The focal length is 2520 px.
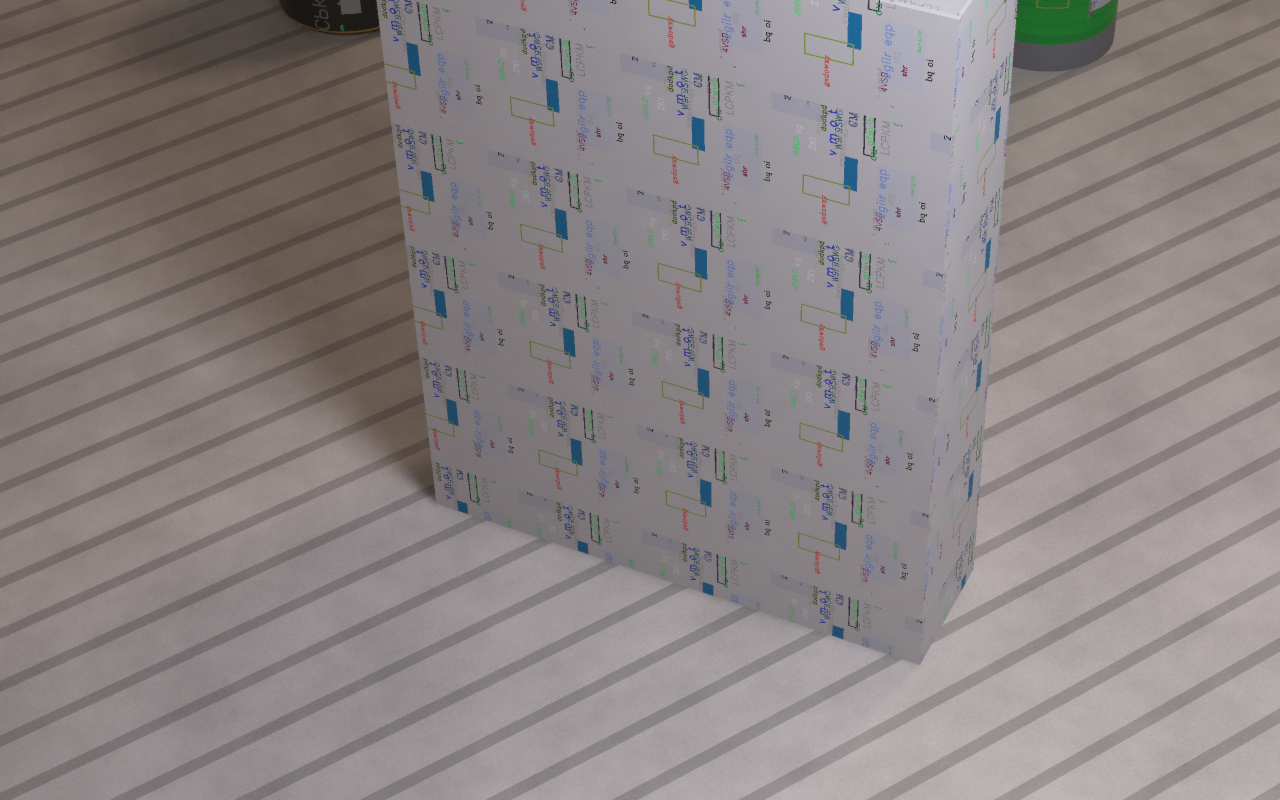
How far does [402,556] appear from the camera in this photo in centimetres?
95.5

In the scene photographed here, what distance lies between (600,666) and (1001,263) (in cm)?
28.3

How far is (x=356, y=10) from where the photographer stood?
47.70 inches

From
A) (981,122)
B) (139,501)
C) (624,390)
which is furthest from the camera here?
(139,501)

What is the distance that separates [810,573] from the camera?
35.45 inches

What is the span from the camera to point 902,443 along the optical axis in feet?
2.754

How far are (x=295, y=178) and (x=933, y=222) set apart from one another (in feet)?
1.449

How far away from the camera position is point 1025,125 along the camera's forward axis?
1151mm

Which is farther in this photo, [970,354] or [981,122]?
[970,354]

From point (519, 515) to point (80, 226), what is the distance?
285 mm

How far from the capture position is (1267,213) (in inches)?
43.15

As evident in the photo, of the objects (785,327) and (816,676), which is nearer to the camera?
(785,327)

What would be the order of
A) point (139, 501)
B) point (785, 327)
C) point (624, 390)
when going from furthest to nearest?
point (139, 501), point (624, 390), point (785, 327)

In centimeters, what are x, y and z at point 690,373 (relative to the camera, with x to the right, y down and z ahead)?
(1.7, -0.9, 86.5)

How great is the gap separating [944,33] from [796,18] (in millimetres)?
47

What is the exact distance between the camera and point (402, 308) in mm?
1067

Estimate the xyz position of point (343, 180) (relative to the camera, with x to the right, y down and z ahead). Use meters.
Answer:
(-0.134, -0.099, 1.136)

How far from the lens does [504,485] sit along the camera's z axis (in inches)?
37.36

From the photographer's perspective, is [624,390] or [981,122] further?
[624,390]

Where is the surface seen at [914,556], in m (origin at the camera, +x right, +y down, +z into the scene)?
(0.095, 0.054, 0.870)

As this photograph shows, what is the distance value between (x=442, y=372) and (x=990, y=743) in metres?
0.238

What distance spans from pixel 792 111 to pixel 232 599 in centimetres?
30.7

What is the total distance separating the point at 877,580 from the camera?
0.887 meters
